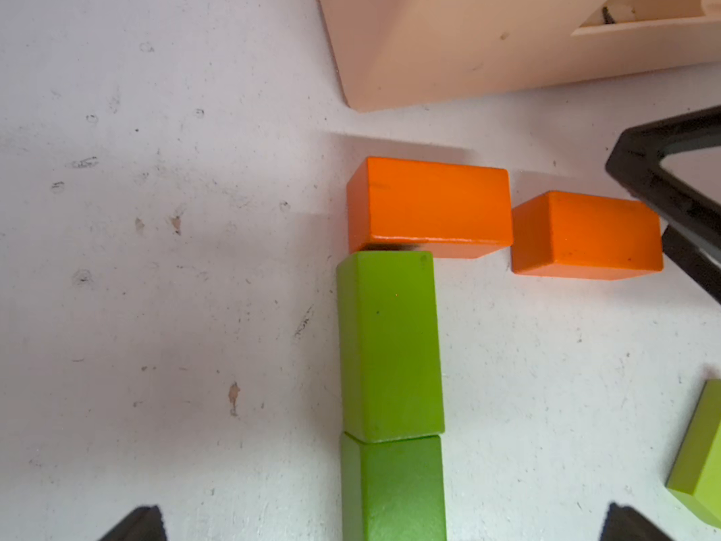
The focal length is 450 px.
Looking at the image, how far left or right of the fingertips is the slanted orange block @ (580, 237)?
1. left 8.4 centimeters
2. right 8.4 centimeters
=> 2
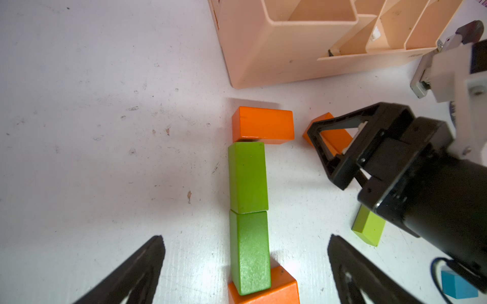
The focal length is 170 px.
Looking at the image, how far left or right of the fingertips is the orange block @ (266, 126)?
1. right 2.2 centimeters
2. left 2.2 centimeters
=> 1
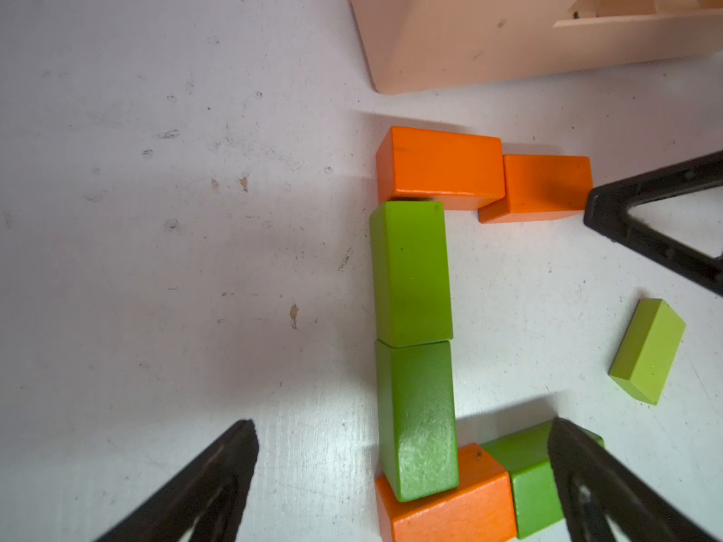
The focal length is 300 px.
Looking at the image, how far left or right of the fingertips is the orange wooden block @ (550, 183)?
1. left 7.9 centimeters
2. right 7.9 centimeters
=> 2
